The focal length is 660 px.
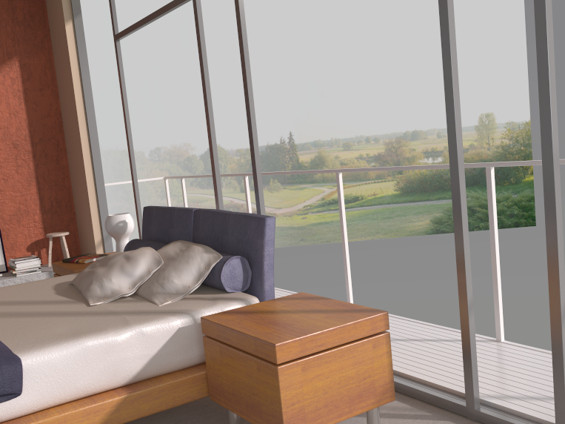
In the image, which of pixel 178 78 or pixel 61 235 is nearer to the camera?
pixel 61 235

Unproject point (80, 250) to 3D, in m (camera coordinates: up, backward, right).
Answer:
(-0.43, -7.38, -2.27)

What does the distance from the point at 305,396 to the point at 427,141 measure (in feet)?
69.8

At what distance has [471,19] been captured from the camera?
2236 centimetres

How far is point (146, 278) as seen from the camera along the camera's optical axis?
11.5 feet

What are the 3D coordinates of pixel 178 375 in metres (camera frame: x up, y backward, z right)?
(-0.74, -2.96, -0.47)

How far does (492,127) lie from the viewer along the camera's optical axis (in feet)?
74.4

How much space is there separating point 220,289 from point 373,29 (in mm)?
20737

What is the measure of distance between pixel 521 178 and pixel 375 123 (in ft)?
17.6

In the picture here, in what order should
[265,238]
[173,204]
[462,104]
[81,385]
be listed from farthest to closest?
[173,204] → [462,104] → [265,238] → [81,385]

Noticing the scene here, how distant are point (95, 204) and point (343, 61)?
17375mm

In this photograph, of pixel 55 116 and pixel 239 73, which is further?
pixel 239 73

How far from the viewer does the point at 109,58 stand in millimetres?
23851

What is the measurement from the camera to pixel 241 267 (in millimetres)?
3374

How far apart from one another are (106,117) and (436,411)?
74.4ft

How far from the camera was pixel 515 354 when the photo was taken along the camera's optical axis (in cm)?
345

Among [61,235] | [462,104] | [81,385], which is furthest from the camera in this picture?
[462,104]

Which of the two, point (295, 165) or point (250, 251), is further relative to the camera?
point (295, 165)

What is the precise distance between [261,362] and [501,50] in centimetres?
2206

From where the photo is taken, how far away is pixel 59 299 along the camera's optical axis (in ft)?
12.0

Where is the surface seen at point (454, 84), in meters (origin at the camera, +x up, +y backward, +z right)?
(0.53, -2.73, 0.71)

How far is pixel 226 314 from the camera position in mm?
2933

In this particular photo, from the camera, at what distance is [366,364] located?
8.72 feet
